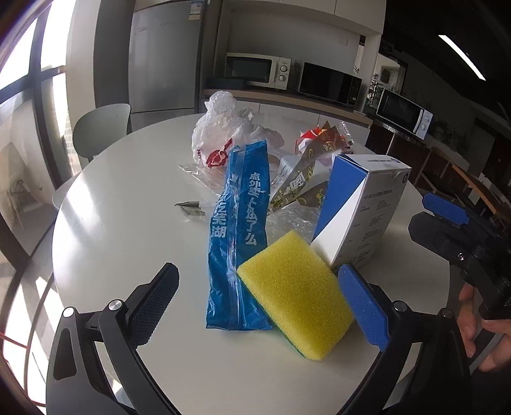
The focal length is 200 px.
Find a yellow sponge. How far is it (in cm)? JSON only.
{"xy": [286, 277], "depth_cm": 13.1}
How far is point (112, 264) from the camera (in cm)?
15.4
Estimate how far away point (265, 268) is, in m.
0.13
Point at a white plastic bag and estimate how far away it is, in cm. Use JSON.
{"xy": [222, 128], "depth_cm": 27.3}
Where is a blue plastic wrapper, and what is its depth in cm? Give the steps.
Position in the image: (238, 219)
Endpoints: (209, 236), (265, 235)
Apparent size = sqrt((265 - 209)**2 + (236 - 235)**2) = 56 px
Real size ~ 4.8 cm
Depth = focal length * real size / apparent size = 200 * 4.8 / 56 = 17.1 cm
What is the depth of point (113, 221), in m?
0.20
